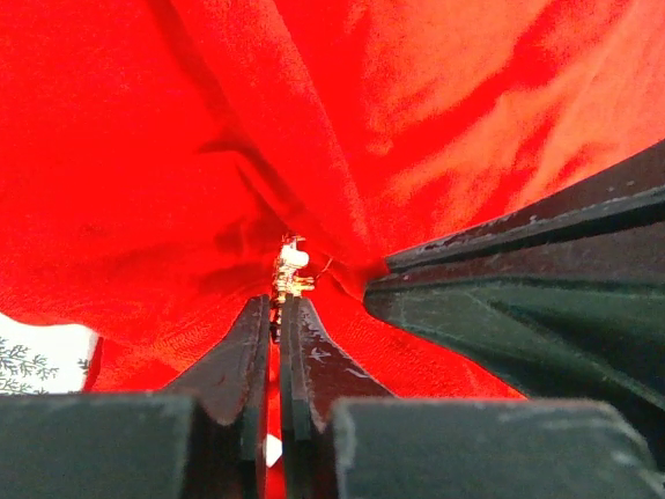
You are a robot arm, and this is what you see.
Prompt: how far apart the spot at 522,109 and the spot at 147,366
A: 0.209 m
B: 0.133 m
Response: A: 0.209 m

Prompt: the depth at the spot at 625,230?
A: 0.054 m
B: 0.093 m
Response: B: 0.093 m

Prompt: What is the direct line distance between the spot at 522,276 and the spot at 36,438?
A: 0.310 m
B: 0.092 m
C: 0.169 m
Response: B: 0.092 m

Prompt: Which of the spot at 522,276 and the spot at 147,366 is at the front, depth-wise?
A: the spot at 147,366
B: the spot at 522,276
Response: B: the spot at 522,276

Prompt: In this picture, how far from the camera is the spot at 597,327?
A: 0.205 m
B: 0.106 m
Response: B: 0.106 m

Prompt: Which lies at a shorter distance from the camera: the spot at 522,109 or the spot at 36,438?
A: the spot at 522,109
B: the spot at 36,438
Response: B: the spot at 36,438

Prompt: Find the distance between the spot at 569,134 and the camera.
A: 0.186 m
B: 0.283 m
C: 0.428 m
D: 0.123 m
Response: B: 0.283 m

